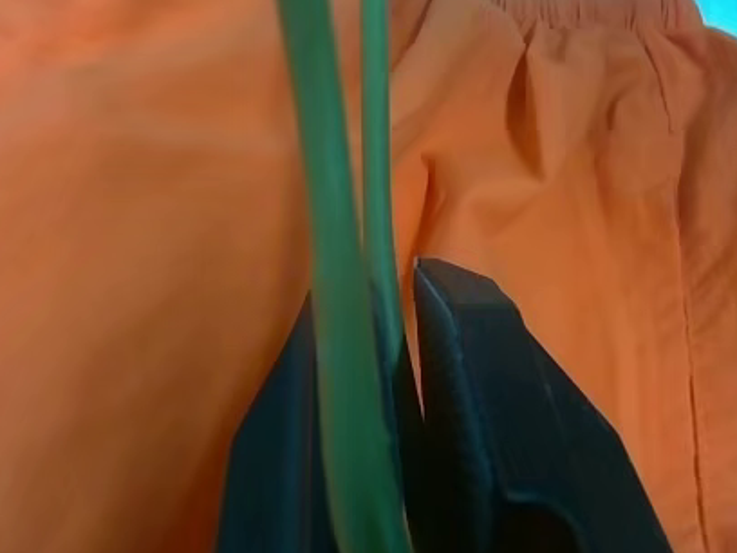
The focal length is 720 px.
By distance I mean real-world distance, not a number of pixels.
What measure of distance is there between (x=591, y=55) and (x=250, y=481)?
0.14m

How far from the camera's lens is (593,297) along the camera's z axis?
0.431 ft

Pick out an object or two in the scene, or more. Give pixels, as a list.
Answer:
- green wire [318, 145]

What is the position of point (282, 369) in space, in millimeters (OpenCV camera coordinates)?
(-9, 10, 78)

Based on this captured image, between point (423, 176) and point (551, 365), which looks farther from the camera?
point (423, 176)

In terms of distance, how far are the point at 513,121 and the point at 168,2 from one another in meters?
0.08

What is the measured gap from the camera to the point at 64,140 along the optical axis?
12.4cm

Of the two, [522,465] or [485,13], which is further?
[485,13]

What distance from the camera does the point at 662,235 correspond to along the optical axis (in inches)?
5.45

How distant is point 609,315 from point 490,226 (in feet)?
0.09

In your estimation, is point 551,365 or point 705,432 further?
point 705,432

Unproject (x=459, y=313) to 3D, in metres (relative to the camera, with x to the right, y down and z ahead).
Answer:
(0.010, 0.004, 0.078)

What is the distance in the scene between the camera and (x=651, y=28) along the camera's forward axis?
17.6 centimetres

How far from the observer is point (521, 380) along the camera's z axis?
0.07 m

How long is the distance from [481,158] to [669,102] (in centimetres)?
5.1

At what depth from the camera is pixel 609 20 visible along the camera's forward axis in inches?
7.04

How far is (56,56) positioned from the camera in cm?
13.9

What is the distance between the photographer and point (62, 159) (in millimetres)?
122
